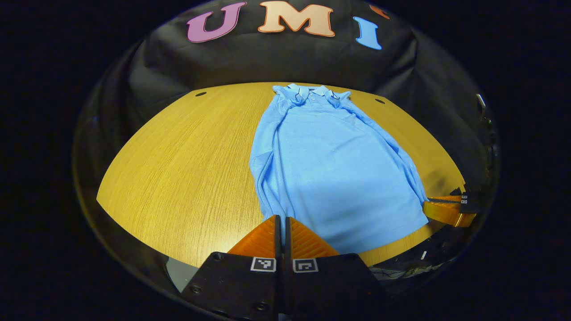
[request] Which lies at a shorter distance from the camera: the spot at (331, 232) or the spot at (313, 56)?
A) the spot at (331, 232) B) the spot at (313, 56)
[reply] A) the spot at (331, 232)
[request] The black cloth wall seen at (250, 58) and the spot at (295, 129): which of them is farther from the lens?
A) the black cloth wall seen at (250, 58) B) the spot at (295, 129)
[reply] A) the black cloth wall seen at (250, 58)
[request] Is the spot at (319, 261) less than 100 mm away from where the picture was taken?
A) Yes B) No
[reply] A) Yes
